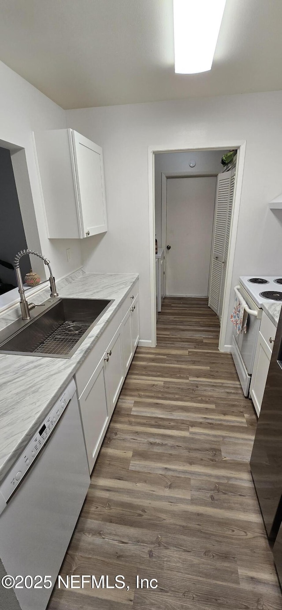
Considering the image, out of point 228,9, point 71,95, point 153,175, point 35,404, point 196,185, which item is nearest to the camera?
point 35,404

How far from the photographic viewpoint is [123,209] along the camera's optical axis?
2.62 m

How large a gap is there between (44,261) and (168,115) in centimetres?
168

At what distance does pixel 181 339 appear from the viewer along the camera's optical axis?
3227mm

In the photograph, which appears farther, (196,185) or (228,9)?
(196,185)

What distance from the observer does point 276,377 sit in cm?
121

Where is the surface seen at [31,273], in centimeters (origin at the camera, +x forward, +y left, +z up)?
(200, 83, 24)

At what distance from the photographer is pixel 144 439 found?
6.21 ft

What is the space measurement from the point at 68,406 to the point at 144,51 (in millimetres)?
1963

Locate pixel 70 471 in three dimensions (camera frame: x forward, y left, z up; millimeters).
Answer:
(1231, 328, -769)

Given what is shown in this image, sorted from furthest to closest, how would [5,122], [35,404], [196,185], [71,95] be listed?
1. [196,185]
2. [71,95]
3. [5,122]
4. [35,404]

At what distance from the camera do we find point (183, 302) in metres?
4.47

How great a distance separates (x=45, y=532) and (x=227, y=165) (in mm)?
3873

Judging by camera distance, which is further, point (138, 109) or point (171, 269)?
point (171, 269)

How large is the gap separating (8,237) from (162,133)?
1629 millimetres

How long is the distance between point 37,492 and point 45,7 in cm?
198

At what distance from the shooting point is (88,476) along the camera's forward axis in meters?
1.51

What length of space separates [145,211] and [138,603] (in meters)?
2.62

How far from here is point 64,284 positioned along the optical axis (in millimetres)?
2402

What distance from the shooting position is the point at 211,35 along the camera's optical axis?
1288 mm

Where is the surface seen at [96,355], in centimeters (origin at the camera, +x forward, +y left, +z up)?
(155, 26, -29)

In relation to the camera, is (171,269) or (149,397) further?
(171,269)

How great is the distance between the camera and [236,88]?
203 centimetres
